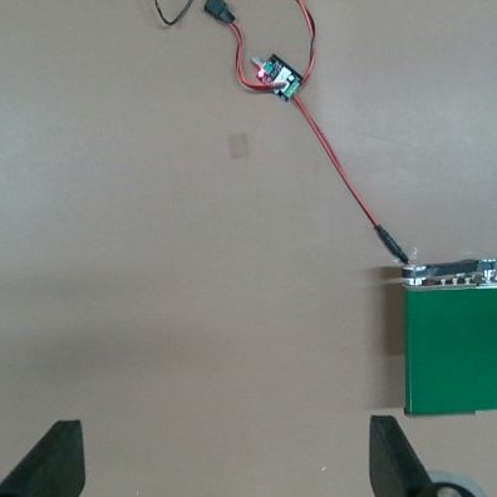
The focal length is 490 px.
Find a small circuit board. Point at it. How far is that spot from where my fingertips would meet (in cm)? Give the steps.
Where the fingertips would meet: pixel (229, 428), depth: about 16.4 cm
Small circuit board: pixel (274, 73), depth: about 58.2 cm
Forward = object depth - fingertip depth = 58.2 - 16.4 = 41.8 cm
Right of the fingertips: about 2.7 cm
Down from the fingertips: about -26.8 cm
Distance = sqrt(forward^2 + right^2 + down^2) = sqrt(41.8^2 + 2.7^2 + (-26.8)^2) = 49.7 cm
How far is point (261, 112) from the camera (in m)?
0.597
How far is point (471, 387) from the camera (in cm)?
56.9
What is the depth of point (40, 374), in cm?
62.5
